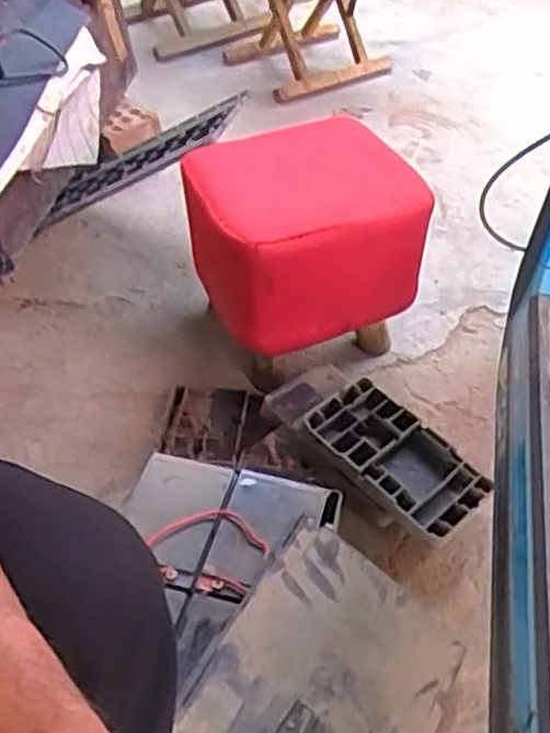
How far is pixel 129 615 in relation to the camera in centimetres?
39.6

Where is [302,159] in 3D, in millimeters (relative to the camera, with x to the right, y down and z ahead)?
(36, -263, 986)

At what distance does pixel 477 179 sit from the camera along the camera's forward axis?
1456 millimetres

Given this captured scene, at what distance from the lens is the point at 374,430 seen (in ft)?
3.160

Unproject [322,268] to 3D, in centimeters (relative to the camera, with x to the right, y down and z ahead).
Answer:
(5.6, -11.5, 91.5)

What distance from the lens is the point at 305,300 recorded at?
0.940m

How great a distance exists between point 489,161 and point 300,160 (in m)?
0.657

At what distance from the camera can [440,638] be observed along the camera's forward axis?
79.3 centimetres

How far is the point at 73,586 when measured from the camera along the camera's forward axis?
0.398m

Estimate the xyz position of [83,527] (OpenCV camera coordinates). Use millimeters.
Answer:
(-96, 81, 405)

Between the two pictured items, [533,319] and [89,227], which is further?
[89,227]

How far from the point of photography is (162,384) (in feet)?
3.580

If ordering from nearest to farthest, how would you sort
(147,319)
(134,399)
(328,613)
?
(328,613) → (134,399) → (147,319)

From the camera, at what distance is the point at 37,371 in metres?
1.118

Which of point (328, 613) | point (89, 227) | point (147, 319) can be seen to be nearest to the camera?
point (328, 613)

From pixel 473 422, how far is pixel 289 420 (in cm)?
26.5

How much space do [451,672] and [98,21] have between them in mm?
1117

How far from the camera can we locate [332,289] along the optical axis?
3.068 ft

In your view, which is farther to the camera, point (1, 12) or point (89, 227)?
point (89, 227)

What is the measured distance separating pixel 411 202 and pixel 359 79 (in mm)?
826

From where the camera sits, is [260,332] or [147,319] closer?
[260,332]

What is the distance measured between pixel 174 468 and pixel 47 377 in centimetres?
33.5

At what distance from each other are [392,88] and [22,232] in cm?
93.7
